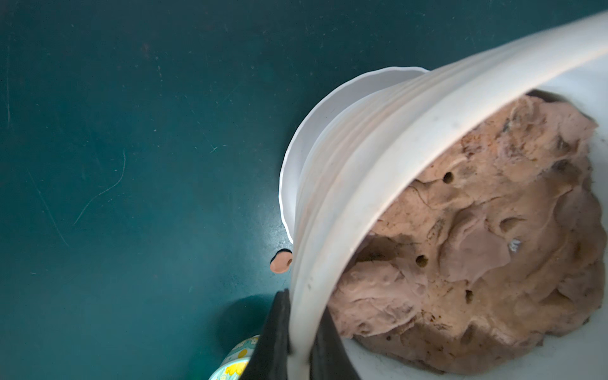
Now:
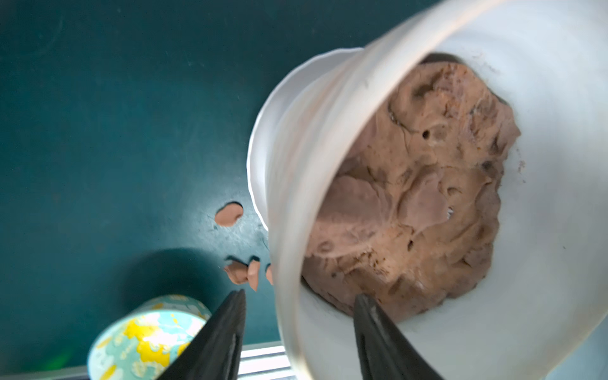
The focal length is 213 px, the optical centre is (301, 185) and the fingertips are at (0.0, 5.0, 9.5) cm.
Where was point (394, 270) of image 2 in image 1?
[457, 325]
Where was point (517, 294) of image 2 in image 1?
out of view
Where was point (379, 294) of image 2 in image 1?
[448, 348]
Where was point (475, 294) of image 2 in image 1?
[589, 330]
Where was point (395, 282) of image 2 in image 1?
[465, 332]
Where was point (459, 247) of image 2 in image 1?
[545, 278]
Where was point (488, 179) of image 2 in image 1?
[565, 187]
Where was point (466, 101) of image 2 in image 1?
[491, 122]
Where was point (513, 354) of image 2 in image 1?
out of view
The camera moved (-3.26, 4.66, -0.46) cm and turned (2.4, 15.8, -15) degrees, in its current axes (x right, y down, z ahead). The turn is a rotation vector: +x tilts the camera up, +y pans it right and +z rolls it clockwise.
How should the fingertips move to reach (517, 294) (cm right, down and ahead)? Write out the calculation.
In image 1: out of view, so can't triangulate
Depth ~ 15.9 cm
Right of the camera ~ 16.2 cm
Down from the camera ~ 7.7 cm
Offset = (right, down, depth) - fingertips = (16.2, 7.7, 15.9) - (0.0, 5.0, 9.5) = (16.2, 2.7, 6.4) cm
If I closed now, would that point be between the fingertips? no
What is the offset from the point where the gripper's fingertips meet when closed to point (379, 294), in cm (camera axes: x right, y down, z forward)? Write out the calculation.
In image 1: (448, 348)
Lens distortion: small
Without the rotation = (448, 348) rotated by (-2.4, -15.8, 15) degrees = (335, 366)
Parallax in y = 366 - 294 = 72 px
Pixels from centre = 366 - 185 = 181 px
Depth = (focal length * move down - pixels from centre * move ahead) / parallax = (213 * 4.66 - 181 * (-0.46)) / 72 = (992.58 - (-83.26)) / 72 = 1075.84 / 72 = 14.9 cm
Right of the camera ~ 5.5 cm
Down from the camera ~ 7.2 cm
Offset = (right, down, depth) - fingertips = (5.5, 7.2, 14.9) - (0.0, 5.0, 9.5) = (5.5, 2.2, 5.4) cm
If I closed now, would that point be between the fingertips? no
